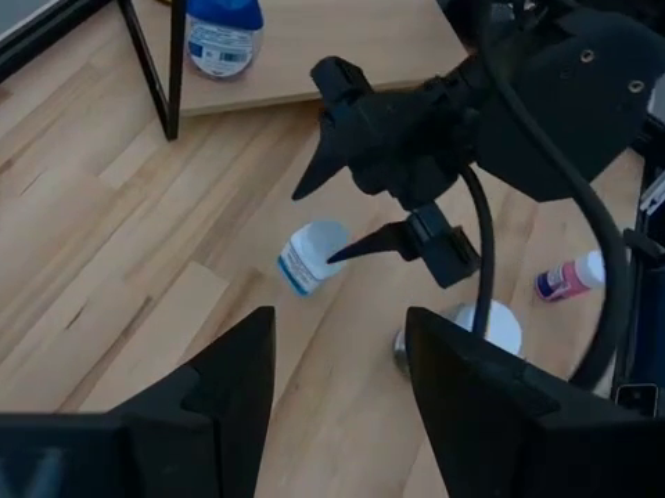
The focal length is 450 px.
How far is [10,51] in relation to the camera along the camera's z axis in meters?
0.408

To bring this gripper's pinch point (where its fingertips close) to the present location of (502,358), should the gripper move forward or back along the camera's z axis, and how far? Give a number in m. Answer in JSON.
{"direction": "back", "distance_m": 0.032}

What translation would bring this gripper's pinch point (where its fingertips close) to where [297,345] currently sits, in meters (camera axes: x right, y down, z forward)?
(-0.037, 0.070, 0.308)

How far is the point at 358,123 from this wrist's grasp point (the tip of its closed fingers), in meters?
0.169

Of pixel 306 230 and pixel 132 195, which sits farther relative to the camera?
pixel 132 195

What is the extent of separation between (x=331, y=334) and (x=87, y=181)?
272 mm

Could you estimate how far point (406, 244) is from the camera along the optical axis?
0.993 feet

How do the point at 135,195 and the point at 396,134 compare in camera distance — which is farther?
the point at 135,195

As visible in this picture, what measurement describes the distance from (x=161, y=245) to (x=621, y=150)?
353 mm

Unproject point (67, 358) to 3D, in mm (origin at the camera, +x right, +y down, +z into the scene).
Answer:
(-213, 89, 345)

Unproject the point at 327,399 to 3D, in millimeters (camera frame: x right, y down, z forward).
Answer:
(-5, 138, 410)

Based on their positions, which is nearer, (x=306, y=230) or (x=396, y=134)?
(x=396, y=134)

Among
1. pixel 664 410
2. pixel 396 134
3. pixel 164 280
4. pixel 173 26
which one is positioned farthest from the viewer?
pixel 664 410

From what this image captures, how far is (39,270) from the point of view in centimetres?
36.2

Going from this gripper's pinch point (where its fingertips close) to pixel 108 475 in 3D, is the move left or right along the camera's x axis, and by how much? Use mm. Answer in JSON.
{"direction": "left", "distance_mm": 21}

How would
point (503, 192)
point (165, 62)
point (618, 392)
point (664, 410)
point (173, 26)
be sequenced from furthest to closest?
1. point (503, 192)
2. point (618, 392)
3. point (664, 410)
4. point (165, 62)
5. point (173, 26)

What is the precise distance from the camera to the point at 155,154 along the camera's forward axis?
44.0cm

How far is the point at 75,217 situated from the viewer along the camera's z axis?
1.274 ft

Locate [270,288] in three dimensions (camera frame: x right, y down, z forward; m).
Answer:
(-0.060, 0.038, 0.430)

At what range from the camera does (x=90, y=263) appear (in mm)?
379

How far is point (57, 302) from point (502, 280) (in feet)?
1.515

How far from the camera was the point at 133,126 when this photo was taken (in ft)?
1.453

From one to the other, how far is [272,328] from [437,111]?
0.710 ft

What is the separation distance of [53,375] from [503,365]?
0.370 meters

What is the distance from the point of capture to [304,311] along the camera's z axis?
43.3 centimetres

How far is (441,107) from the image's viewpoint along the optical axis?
273 millimetres
